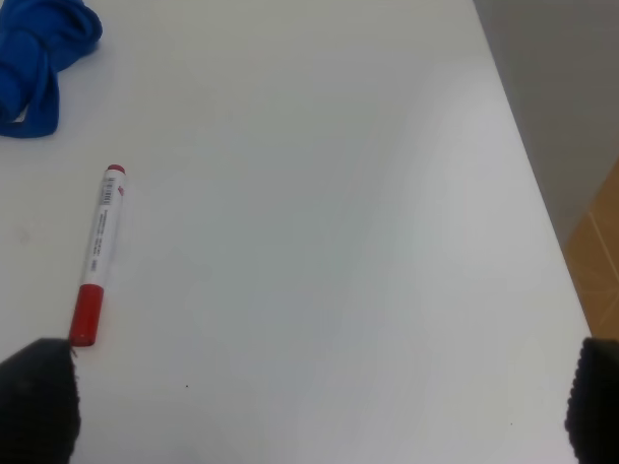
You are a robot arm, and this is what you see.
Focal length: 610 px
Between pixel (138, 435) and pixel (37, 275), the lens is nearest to pixel (138, 435).
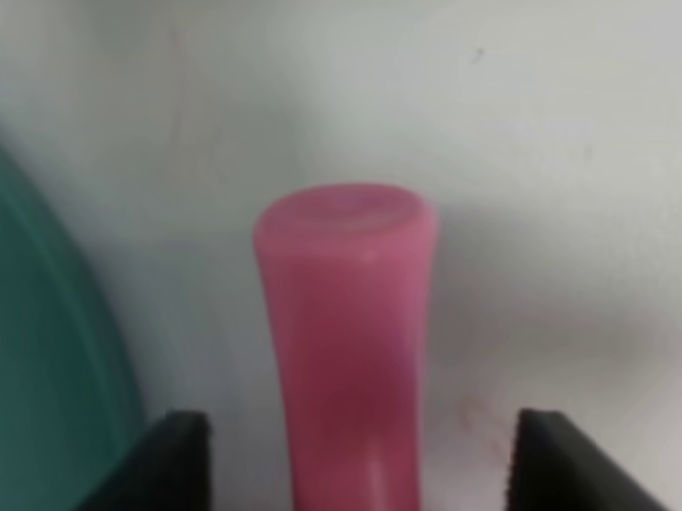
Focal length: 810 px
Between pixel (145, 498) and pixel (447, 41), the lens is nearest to pixel (145, 498).
